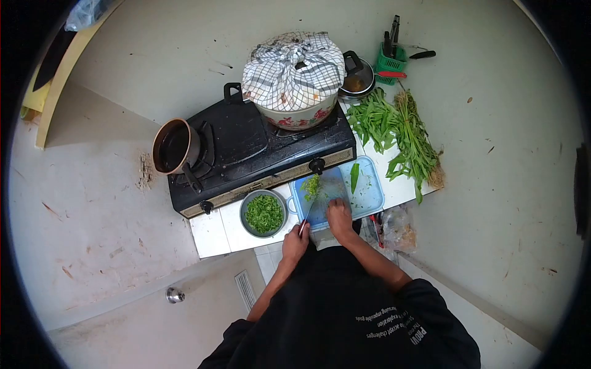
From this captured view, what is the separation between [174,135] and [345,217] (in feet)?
2.264

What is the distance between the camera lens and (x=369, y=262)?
435 millimetres

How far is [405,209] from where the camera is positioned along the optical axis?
1.029m

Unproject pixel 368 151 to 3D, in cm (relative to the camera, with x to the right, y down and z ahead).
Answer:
(25.7, -15.2, 66.5)

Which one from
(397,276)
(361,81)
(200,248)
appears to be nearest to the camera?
(397,276)

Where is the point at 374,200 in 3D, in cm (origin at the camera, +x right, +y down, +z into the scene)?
(26.5, 3.3, 64.2)

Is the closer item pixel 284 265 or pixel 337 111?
pixel 284 265

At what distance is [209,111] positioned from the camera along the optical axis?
0.618 meters

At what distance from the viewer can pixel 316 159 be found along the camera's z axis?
23.42 inches

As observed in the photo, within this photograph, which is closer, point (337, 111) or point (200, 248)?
point (337, 111)

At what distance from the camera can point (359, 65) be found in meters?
0.391

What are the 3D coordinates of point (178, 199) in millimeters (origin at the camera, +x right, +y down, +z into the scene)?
(-467, 32, 620)

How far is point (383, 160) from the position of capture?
2.161 feet

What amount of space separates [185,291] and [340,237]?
2.275ft

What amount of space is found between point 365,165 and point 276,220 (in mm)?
374

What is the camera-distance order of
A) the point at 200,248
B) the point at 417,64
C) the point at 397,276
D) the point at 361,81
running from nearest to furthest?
the point at 397,276
the point at 417,64
the point at 361,81
the point at 200,248

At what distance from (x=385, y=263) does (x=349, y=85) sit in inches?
25.84

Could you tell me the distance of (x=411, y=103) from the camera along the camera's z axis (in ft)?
2.114

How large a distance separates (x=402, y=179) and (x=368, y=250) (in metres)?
0.336

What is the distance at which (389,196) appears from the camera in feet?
2.115

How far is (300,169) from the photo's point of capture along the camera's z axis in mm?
608

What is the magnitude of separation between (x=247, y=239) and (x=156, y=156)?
47.2 centimetres

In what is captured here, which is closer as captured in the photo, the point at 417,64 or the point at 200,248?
the point at 417,64
